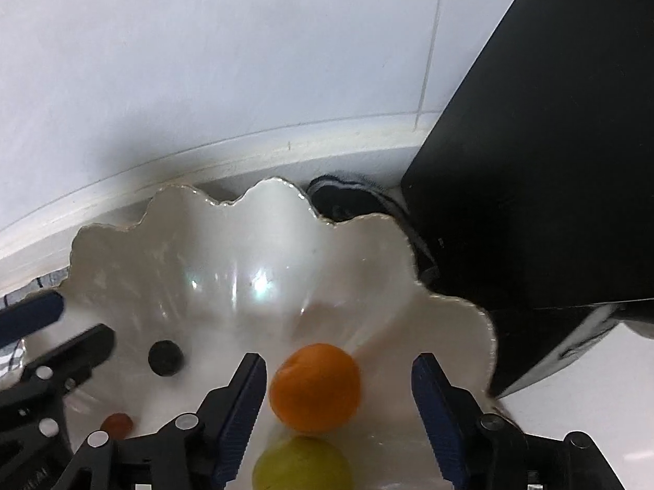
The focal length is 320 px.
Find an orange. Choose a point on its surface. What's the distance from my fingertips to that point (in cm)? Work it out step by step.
Where the fingertips would meet: pixel (341, 361), depth: about 12.9 cm
Orange: pixel (314, 391), depth: about 13.4 cm
Forward = object depth - fingertip depth = 13.4 - 12.9 = 0.5 cm
Right of the fingertips: about -1.2 cm
Down from the fingertips: about 1.5 cm
Straight-line distance = sqrt(forward^2 + right^2 + down^2) = sqrt(0.5^2 + (-1.2)^2 + 1.5^2) = 2.0 cm
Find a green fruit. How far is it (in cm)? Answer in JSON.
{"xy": [300, 478], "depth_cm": 11.4}
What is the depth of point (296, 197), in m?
0.162
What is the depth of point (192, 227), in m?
0.167
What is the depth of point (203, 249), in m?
0.172
